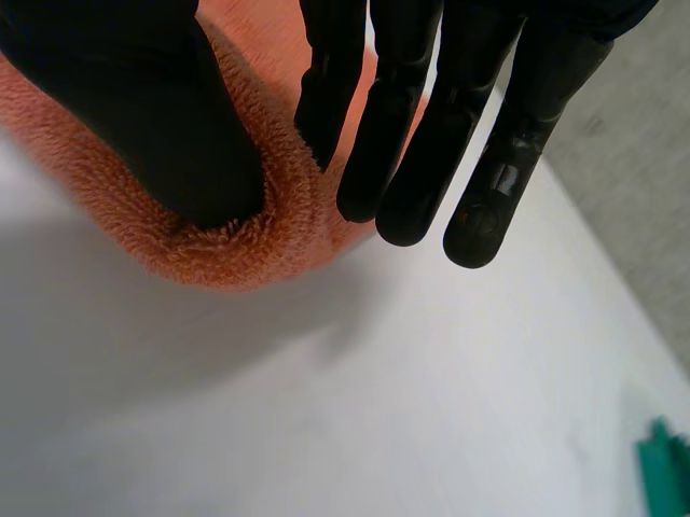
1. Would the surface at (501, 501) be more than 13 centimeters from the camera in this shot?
Yes.
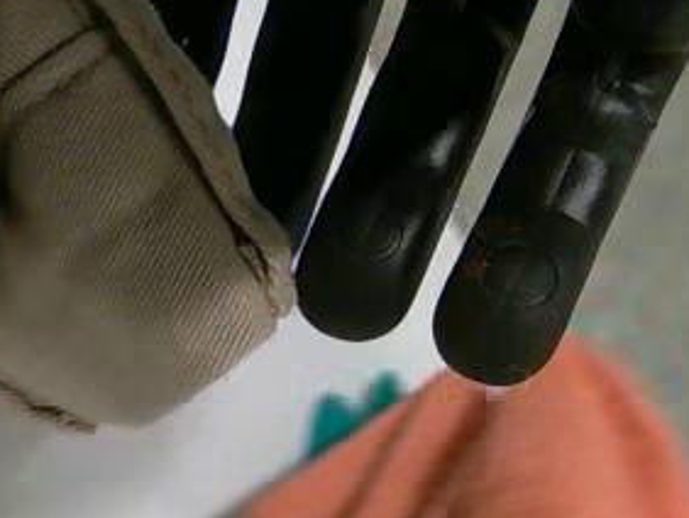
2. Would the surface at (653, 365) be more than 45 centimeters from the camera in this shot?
Yes.
